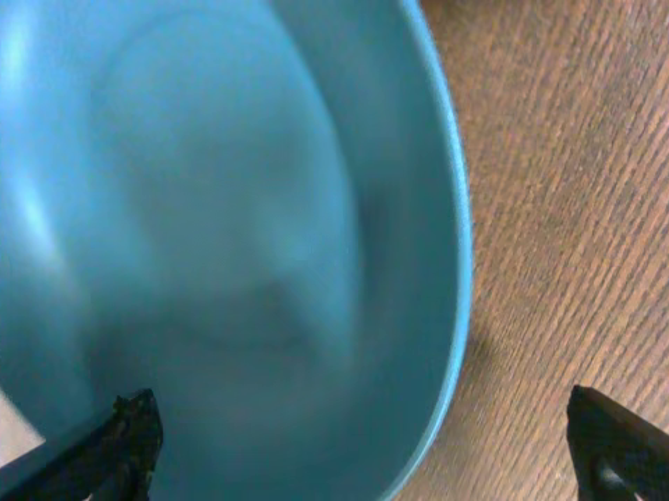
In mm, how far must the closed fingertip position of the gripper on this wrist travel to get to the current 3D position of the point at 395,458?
18

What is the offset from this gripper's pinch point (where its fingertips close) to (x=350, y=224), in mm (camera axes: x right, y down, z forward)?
(1, -42, 40)

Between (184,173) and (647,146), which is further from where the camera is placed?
(184,173)

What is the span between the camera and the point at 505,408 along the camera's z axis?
0.14 meters

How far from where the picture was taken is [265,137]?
0.14 metres

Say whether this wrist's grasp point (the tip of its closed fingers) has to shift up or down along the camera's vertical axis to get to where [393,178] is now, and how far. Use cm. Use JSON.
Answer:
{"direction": "up", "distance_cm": 5.3}

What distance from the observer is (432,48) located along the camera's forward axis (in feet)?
0.22

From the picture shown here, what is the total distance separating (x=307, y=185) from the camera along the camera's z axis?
0.14m

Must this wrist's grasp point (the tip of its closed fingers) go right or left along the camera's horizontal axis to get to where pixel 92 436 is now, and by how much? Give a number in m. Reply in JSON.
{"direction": "left", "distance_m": 0.043}

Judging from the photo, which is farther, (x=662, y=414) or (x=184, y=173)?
(x=184, y=173)

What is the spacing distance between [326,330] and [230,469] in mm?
60

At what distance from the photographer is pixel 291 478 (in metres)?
0.14

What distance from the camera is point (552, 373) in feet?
0.41

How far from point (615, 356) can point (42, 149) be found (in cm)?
20.7

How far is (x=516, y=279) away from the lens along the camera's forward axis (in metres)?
0.12

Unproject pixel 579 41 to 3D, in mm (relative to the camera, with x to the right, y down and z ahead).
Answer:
(54, -47, 97)

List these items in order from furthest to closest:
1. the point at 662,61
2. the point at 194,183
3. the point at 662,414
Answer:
1. the point at 194,183
2. the point at 662,414
3. the point at 662,61

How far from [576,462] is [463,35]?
0.10 m

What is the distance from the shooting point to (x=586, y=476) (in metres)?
0.08

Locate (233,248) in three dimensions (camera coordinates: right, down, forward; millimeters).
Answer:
(-35, -1, 161)

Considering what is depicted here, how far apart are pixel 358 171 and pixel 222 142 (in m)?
0.05

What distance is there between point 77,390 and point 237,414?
6.4 cm

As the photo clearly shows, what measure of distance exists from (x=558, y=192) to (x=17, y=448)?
36.7 cm

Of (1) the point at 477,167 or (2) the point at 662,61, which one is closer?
(2) the point at 662,61

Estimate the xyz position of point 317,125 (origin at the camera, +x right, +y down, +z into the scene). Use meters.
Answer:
(-0.005, -0.036, 0.131)

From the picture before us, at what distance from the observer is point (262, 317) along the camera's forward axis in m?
0.17

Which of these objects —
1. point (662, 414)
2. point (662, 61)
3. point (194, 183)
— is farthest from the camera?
point (194, 183)
